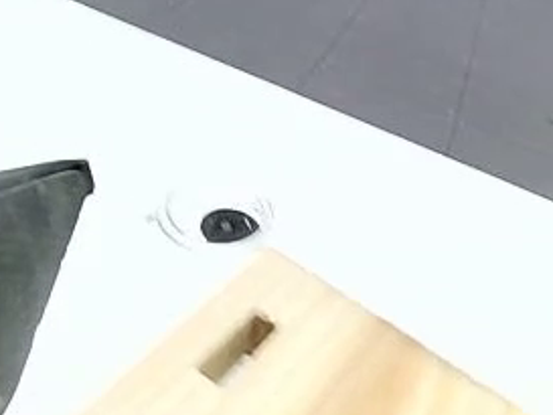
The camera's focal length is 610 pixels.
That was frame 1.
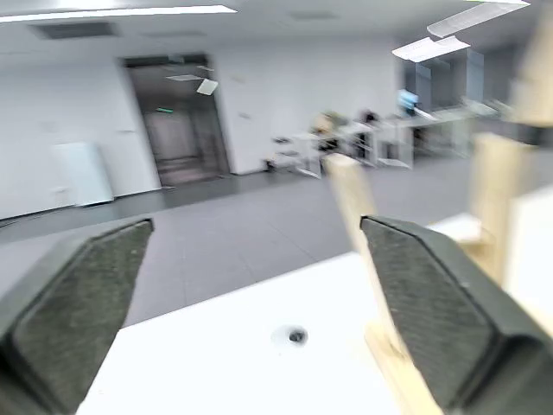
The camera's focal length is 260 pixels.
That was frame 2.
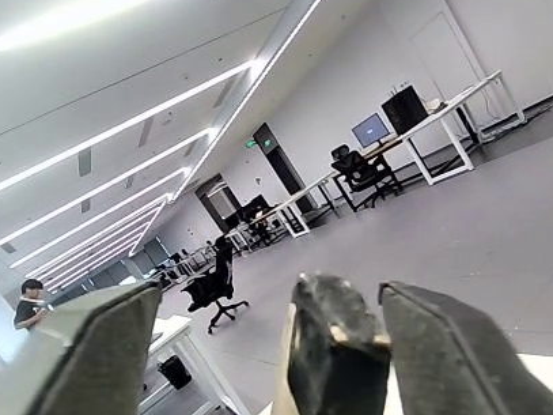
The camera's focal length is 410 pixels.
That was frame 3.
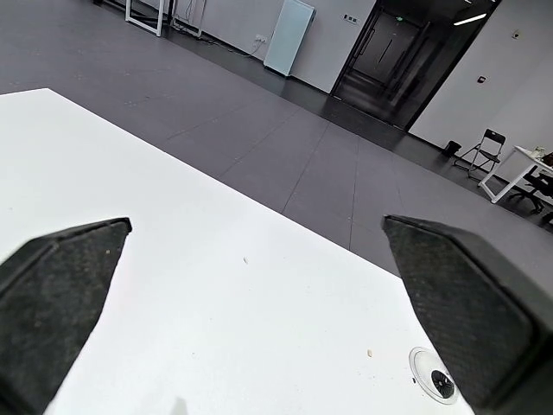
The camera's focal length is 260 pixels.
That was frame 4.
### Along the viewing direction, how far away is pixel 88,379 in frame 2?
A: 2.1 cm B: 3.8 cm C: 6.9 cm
C

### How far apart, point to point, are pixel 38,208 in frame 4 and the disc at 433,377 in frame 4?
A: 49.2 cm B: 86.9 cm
A

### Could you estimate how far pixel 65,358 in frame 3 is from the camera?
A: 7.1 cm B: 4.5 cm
A

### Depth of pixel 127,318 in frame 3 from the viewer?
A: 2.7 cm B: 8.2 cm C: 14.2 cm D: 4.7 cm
B

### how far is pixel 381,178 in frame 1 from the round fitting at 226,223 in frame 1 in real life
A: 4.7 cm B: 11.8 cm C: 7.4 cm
B

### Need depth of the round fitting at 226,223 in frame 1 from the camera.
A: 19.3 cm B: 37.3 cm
B

